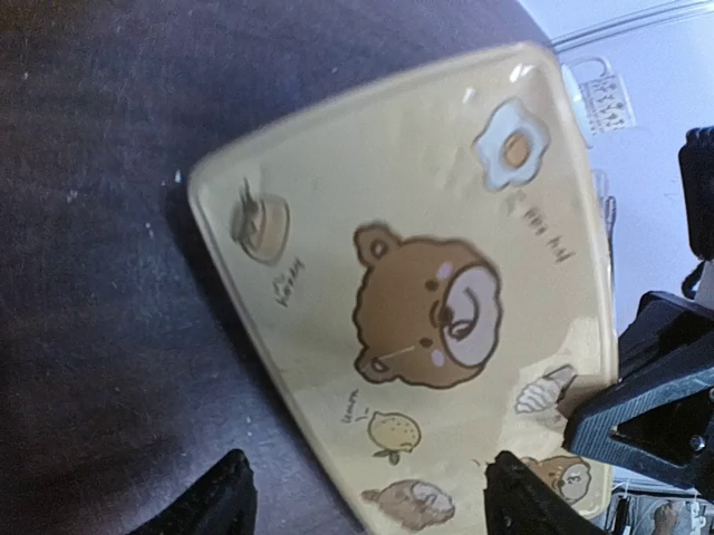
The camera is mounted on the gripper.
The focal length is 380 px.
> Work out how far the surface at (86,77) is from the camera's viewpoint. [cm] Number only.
9.4
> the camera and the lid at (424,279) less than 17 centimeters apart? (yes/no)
Yes.
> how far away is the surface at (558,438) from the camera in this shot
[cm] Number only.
11.3
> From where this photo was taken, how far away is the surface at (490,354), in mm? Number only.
108
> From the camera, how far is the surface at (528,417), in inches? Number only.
4.4
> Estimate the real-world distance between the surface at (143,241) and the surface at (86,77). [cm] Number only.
6.6
